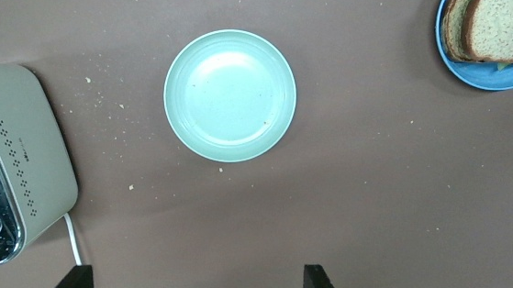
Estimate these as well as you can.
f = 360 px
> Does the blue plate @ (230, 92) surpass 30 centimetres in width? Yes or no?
no
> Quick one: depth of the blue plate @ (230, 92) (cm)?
55.1 centimetres
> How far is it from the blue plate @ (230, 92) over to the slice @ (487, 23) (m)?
0.369 metres
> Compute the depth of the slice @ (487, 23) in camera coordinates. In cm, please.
48.5 centimetres
